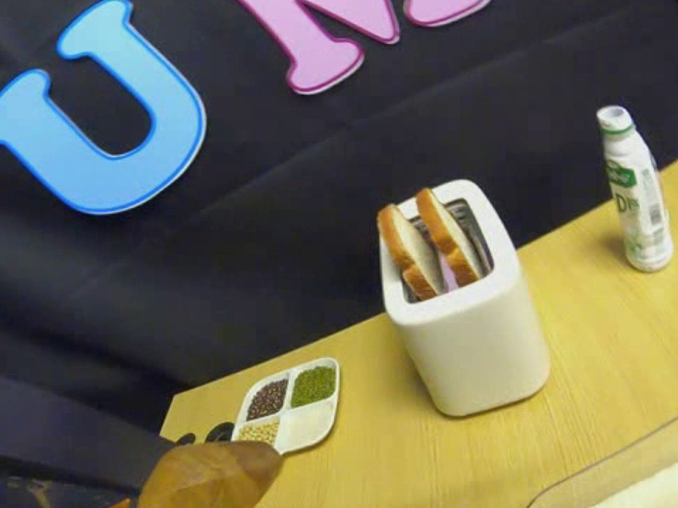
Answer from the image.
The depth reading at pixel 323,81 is 23.5 inches.
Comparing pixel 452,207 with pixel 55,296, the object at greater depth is pixel 55,296.
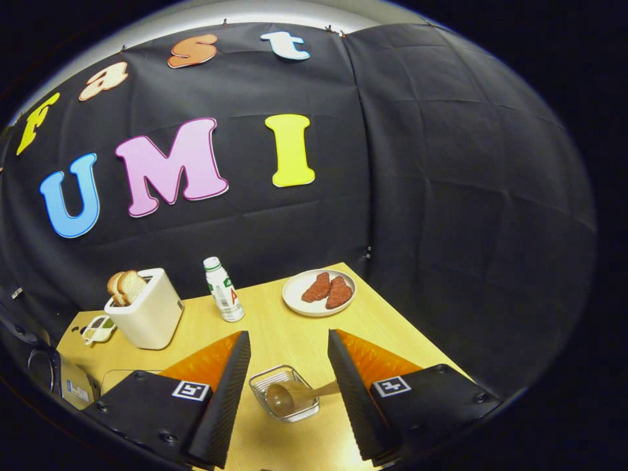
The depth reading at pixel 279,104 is 25.0 inches.
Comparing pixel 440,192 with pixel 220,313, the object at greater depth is pixel 440,192.
